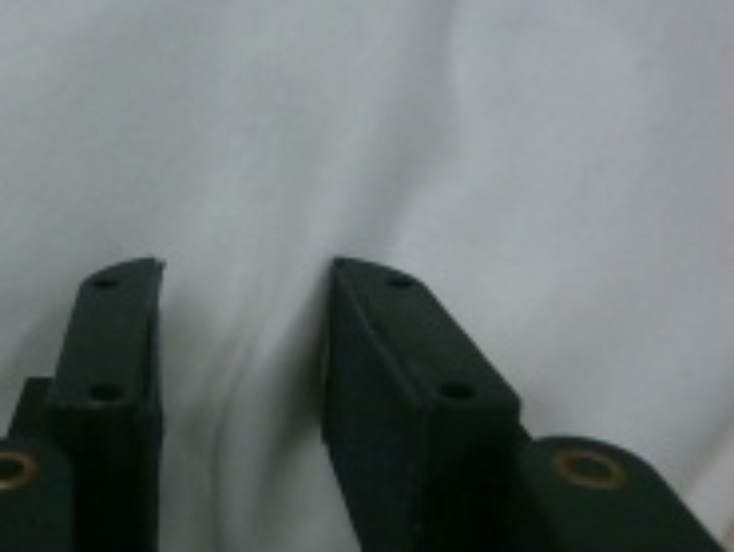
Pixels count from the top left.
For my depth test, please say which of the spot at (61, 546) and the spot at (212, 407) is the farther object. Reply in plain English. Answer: The spot at (212, 407) sits farther back.
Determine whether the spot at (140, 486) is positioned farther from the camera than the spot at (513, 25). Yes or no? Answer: no
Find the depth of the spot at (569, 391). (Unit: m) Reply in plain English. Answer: That's 0.096 m.
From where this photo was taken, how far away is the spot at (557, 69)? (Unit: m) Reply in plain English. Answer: Around 0.123 m.
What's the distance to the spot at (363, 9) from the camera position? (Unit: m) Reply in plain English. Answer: The depth is 0.126 m.
